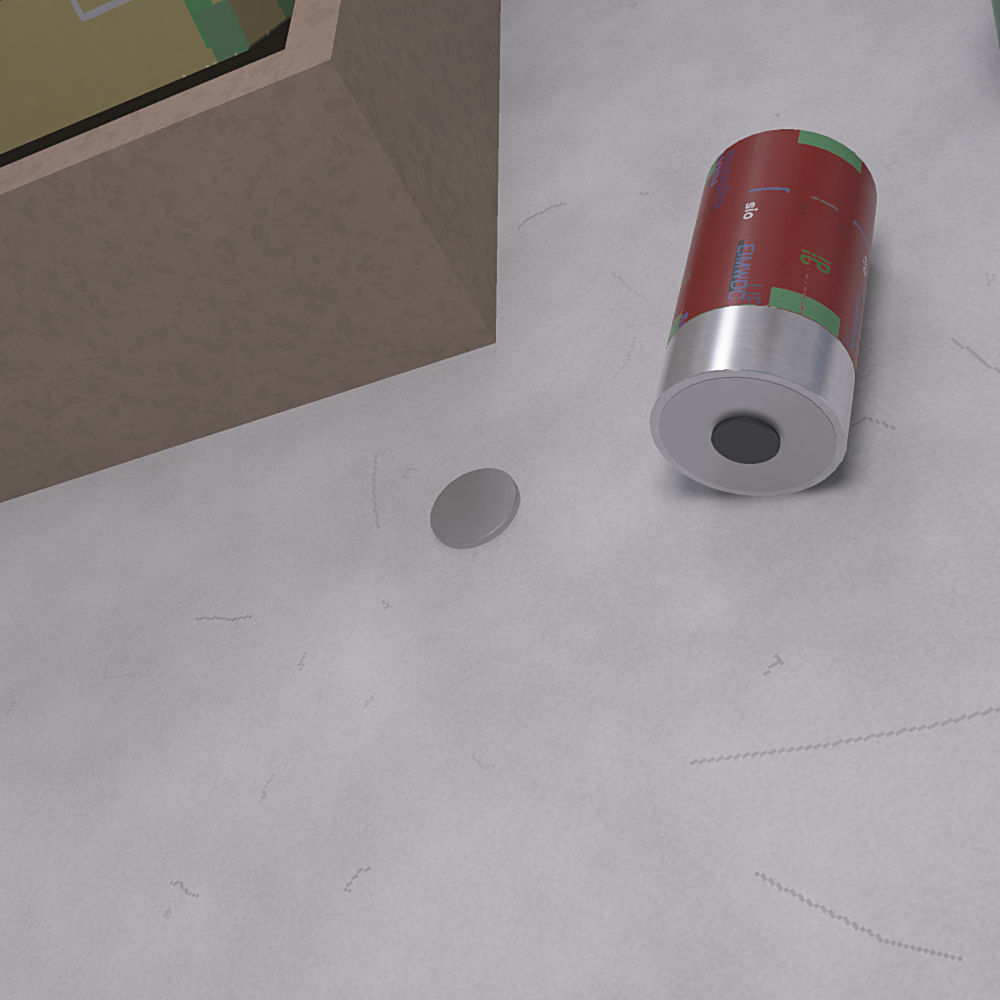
(1) Which of the two, the coin near (475, 508) or the battery near (769, 317), is further from the camera?
A. the battery B. the coin
Solution: B.
(2) Which of the two, the surface at (693, 946) or the surface at (202, 77), is further from the camera?
A. the surface at (202, 77) B. the surface at (693, 946)
Solution: A.
(3) Which of the two, the surface at (796, 425) or the surface at (281, 292), is further from the camera?
A. the surface at (281, 292) B. the surface at (796, 425)
Solution: A.
(4) Which of the two, the surface at (777, 461) or the surface at (20, 443), is further from the camera?
A. the surface at (777, 461) B. the surface at (20, 443)
Solution: B.
(5) Estimate how far from the lens the surface at (878, 531) is.
A. 42.6 cm B. 22.5 cm
Solution: B.
(6) In the actual world, the surface at (878, 531) is how far from the battery near (769, 317)?
A. 4.0 cm B. 1.1 cm C. 2.1 cm
Solution: A.
